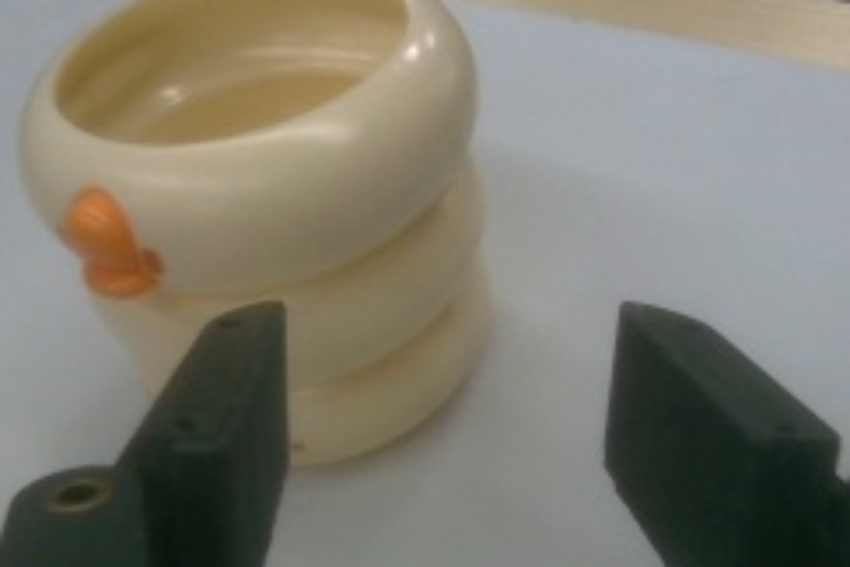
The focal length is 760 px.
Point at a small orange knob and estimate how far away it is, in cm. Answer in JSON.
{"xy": [120, 271], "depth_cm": 14.2}
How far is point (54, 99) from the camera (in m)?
0.157
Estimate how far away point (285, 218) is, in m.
0.140
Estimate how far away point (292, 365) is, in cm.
16.7
